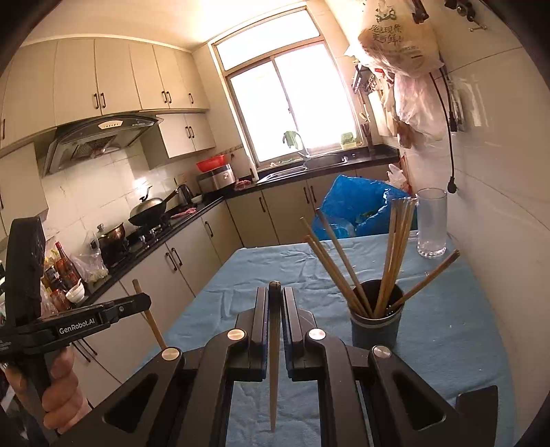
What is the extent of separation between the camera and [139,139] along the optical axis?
1.418 metres

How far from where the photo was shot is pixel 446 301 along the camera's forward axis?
0.922ft

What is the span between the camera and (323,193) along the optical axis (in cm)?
149.1

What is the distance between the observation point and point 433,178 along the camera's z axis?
2.233 ft

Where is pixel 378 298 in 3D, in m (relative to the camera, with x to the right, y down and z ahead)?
(0.154, 0.086, 0.265)

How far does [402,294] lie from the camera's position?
0.780ft

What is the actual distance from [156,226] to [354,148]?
1802mm

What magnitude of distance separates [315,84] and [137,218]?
6.385 ft

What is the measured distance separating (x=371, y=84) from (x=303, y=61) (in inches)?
32.52

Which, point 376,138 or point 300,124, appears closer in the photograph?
point 376,138

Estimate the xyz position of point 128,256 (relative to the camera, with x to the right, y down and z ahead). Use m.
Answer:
(-0.815, 0.104, 1.005)

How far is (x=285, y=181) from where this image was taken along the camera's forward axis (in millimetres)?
1540

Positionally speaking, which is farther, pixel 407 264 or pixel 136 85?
pixel 136 85

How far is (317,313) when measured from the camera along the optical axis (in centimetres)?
39.0

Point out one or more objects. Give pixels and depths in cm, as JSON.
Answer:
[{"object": "holder", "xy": [375, 323], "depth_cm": 22.3}]

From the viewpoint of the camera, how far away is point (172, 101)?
1.425m

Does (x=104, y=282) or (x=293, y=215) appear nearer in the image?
(x=104, y=282)

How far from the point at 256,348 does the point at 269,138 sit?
7.427 feet
